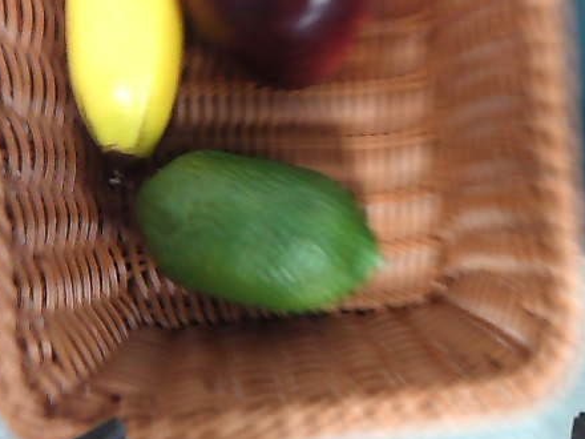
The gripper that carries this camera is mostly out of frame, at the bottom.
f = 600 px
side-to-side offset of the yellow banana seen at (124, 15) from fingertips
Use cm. left 7.4 cm
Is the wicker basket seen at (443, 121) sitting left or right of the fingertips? right
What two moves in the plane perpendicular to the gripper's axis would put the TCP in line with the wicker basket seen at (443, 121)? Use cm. right 3.7 cm; up 4.8 cm
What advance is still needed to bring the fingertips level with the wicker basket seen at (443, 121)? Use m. 0.151 m
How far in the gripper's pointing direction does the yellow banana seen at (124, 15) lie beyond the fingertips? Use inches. 4.2 in
